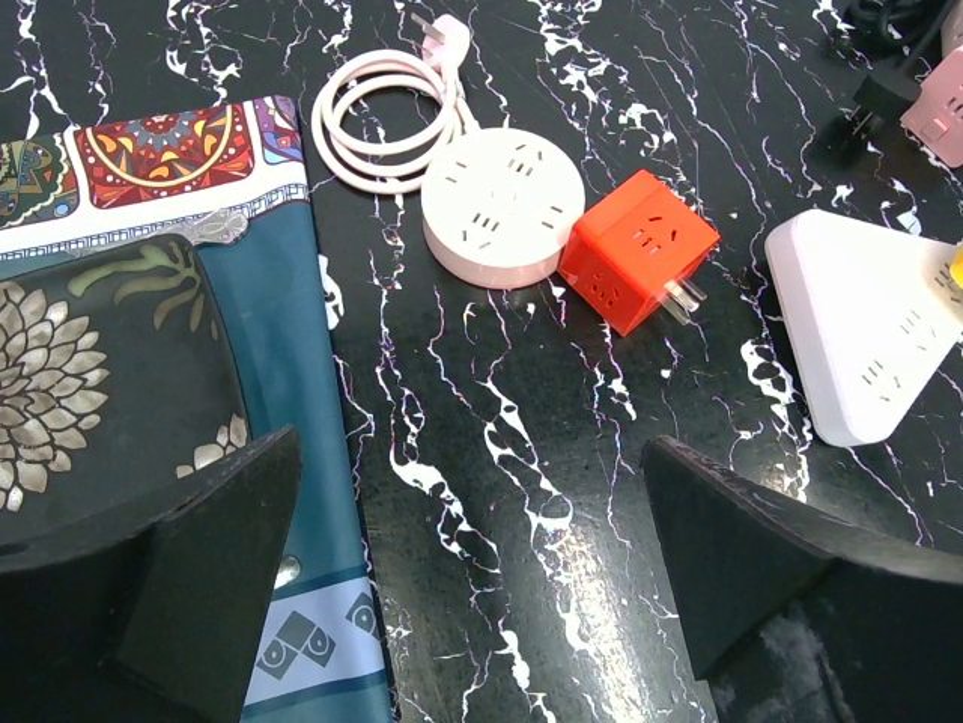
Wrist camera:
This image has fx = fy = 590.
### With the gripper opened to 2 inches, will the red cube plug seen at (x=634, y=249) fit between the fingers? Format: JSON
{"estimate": false}

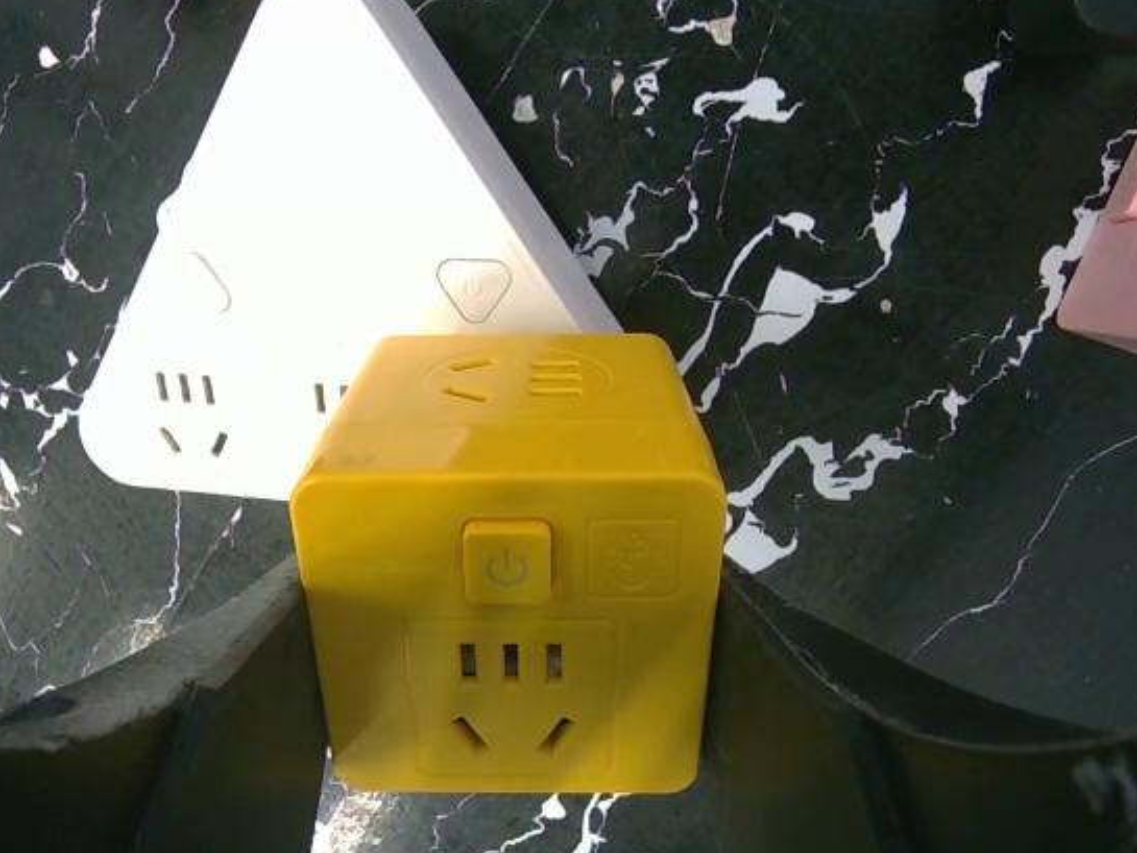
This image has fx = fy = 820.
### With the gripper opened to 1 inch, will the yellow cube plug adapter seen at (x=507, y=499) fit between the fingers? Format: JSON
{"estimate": false}

